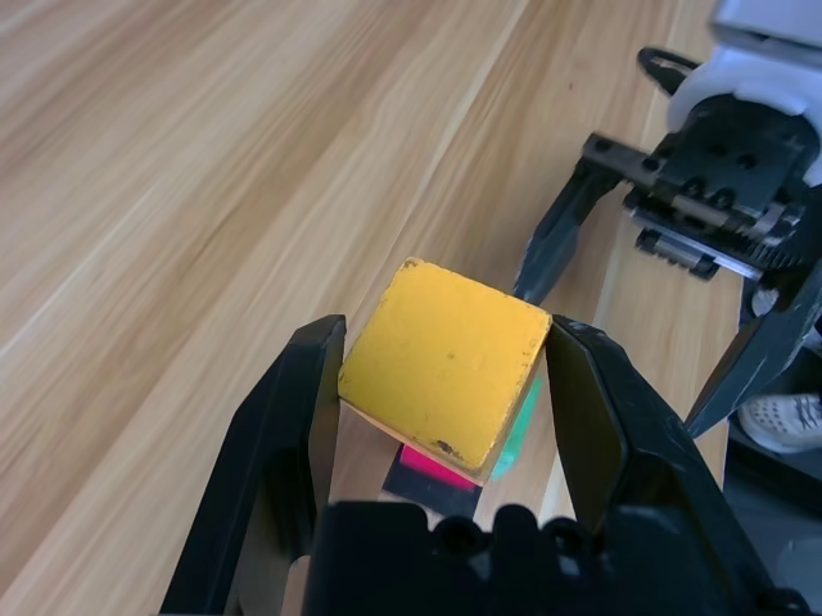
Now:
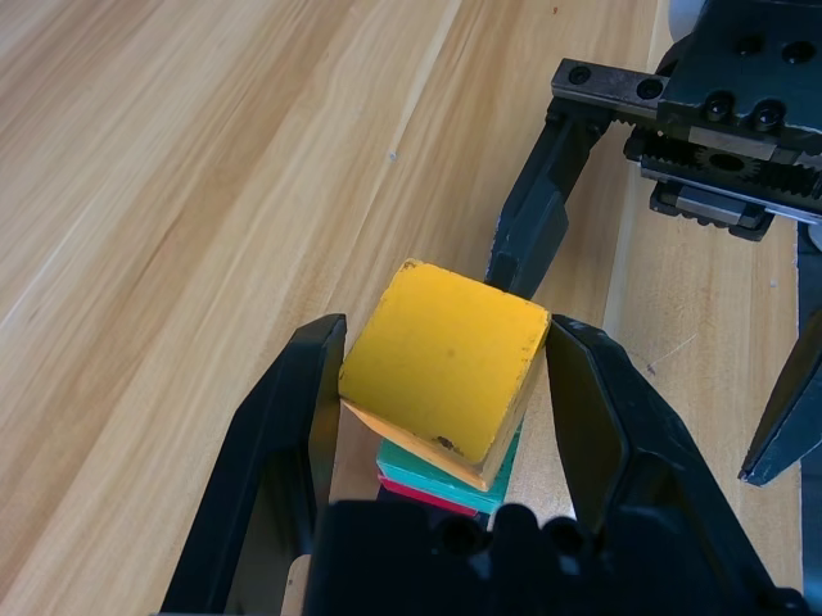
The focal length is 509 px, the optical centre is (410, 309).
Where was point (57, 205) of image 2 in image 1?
[124, 183]
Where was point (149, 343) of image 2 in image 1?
[202, 314]
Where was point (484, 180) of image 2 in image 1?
[500, 218]
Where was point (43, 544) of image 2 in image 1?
[98, 473]
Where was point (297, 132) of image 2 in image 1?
[344, 153]
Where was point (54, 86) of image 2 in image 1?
[127, 77]
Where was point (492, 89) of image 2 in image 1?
[513, 143]
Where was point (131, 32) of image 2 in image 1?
[201, 40]
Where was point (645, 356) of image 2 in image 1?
hidden
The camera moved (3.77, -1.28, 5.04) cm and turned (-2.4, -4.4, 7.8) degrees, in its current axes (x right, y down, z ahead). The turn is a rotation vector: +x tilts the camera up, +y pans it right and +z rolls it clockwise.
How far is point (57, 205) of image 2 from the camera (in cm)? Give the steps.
In image 1: (124, 183)
Lens distortion: small
Without the rotation = (124, 183) rotated by (2.4, 4.4, -7.8) degrees = (156, 202)
Disparity in x = 156 − 57 = 99 px
Pixels from centre = 156 − 410 = -254 px
Depth = (focal length × move right − pixels from centre × move ahead) ÷ disparity = (509 × 3.77 − (-254) × 5.04) ÷ 99 = (1918.93 − (-1280.16)) ÷ 99 = 3199.09 ÷ 99 = 32.3 cm
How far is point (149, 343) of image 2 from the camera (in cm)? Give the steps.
In image 1: (202, 314)
Lens distortion: small
Without the rotation = (202, 314) rotated by (2.4, 4.4, -7.8) degrees = (247, 318)
Disparity in x = 247 − 149 = 98 px
Pixels from centre = 247 − 410 = -163 px
Depth = (focal length × move right − pixels from centre × move ahead) ÷ disparity = (509 × 3.77 − (-163) × 5.04) ÷ 98 = (1918.93 − (-821.52)) ÷ 98 = 2740.45 ÷ 98 = 28.0 cm
